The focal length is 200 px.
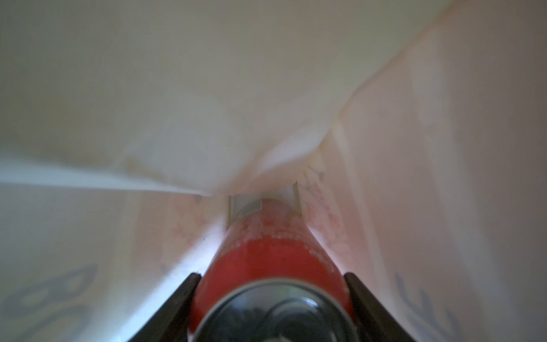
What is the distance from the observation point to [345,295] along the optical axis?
0.234ft

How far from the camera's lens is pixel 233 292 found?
60 mm

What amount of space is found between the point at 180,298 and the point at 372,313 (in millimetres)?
70

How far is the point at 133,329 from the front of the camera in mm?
149

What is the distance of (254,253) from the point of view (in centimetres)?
6.9

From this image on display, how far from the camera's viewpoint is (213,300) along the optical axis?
0.202 feet

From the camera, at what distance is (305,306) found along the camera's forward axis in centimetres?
6.2

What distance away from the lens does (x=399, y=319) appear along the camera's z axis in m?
0.172

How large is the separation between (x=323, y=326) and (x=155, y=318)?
0.056 meters

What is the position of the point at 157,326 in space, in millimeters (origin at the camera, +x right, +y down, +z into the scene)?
(-37, 47, 62)

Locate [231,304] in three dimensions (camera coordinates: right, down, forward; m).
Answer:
(-0.013, 0.039, 0.060)

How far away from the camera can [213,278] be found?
0.068m

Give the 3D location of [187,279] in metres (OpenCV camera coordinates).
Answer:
(-0.038, 0.044, 0.085)

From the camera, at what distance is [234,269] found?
65 mm
